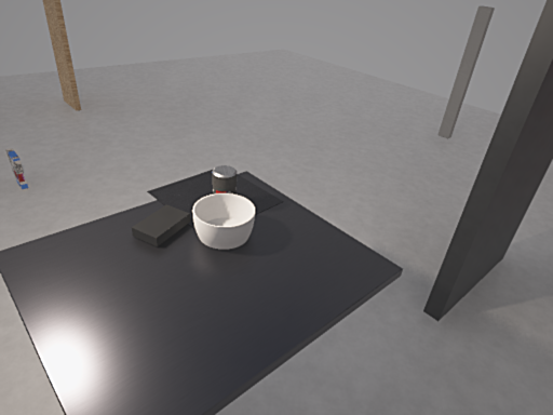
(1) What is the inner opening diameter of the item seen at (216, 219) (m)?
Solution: around 0.148 m
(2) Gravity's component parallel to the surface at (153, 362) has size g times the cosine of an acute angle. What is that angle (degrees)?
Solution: around 90 deg
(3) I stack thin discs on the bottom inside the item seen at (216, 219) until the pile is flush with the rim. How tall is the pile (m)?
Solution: around 0.070 m
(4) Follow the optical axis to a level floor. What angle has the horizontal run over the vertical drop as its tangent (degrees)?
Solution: around 58 deg
